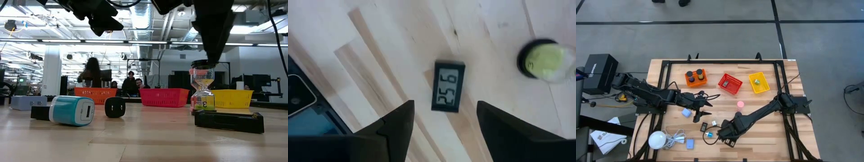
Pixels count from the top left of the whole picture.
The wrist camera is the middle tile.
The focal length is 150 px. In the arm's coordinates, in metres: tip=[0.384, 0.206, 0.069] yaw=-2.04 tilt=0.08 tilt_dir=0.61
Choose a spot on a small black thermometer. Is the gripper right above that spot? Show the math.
Small black thermometer: at (449, 91)
Going straight down, the gripper lands at: (445, 80)
Gap right in the picture ≈ 0.004 m
Gap up in the picture ≈ -0.015 m
Picture right, in the arm's axes = (cos(yaw), sin(yaw)) = (cos(-2.04), sin(-2.04)) = (-0.452, -0.892)
Picture up, in the arm's axes = (-sin(yaw), cos(yaw)) = (0.892, -0.452)
Move = gap right × picture right + gap up × picture up = 0.004 × (-0.452, -0.892) + (-0.015) × (0.892, -0.452) = (-0.015, 0.003) m
Target = tip + move = (0.384, 0.206) + (-0.015, 0.003) = (0.369, 0.209) m
Length of the move = √((-0.015)² + 0.003²) = 0.015 m
Lined up (within 0.02 m)? 0.015 < 0.02, so yes
